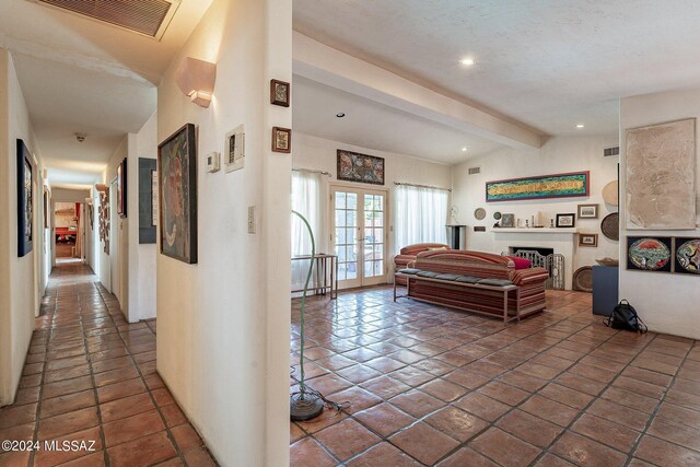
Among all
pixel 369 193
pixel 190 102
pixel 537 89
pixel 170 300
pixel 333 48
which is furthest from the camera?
pixel 369 193

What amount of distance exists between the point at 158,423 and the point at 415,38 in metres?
3.51

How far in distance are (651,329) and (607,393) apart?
2260 millimetres

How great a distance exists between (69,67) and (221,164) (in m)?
1.78

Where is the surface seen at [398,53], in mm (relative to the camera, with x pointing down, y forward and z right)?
(-1746, 3367, 471)

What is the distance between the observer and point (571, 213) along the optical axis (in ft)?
21.6

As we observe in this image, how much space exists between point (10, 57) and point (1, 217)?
1102 mm

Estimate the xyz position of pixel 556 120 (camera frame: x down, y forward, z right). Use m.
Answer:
(-1.77, 5.48, 3.24)

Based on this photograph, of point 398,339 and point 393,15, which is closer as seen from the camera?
point 393,15

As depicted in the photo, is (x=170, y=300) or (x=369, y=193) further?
(x=369, y=193)

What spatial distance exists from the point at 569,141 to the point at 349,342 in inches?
229

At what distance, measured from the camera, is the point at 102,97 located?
3.11 metres

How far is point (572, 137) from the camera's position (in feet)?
21.2

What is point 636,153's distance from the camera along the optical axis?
4.11 metres

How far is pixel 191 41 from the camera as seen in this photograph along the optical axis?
7.07 feet

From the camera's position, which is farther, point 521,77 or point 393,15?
point 521,77

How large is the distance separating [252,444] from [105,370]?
219cm

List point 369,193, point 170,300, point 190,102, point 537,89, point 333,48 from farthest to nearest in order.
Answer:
point 369,193
point 537,89
point 333,48
point 170,300
point 190,102

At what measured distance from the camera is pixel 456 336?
3.82 metres

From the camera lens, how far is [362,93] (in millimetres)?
3805

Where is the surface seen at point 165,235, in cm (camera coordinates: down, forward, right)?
(2, 259, -137)

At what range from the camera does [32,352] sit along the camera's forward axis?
10.9ft

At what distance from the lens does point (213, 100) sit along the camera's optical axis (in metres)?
1.88
